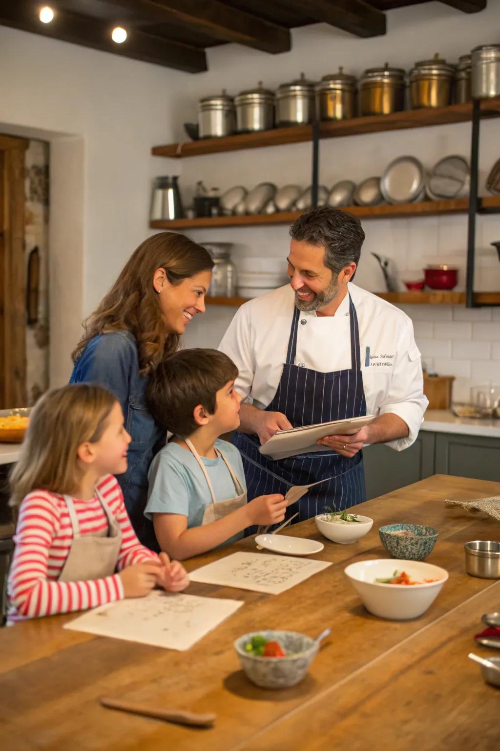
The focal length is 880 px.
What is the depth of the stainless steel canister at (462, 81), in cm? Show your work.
Edges: (463, 55), (462, 103)
Real span ≈ 25.3 cm
Apparent span = √((463 − 462)² + (103 − 55)²) = 48 px
Distance from the camera = focal length × real span / apparent span = 880 × 25.3 / 48 = 463.8 cm
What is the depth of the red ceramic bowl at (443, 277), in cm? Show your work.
Edges: (424, 277), (458, 277)
Real span ≈ 18.6 cm
Apparent span = 458 − 424 = 34 px
Distance from the camera = focal length × real span / apparent span = 880 × 18.6 / 34 = 481.4 cm
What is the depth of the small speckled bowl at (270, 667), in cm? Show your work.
Edges: (234, 648), (319, 648)
Real span ≈ 13.2 cm
Apparent span = 319 − 234 = 85 px
Distance from the camera = focal length × real span / apparent span = 880 × 13.2 / 85 = 136.7 cm
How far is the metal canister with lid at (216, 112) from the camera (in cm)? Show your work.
Edges: (223, 91), (222, 137)
Real span ≈ 28.8 cm
Apparent span = √((223 − 222)² + (137 − 91)²) = 46 px
Distance from the camera = focal length × real span / apparent span = 880 × 28.8 / 46 = 551.0 cm
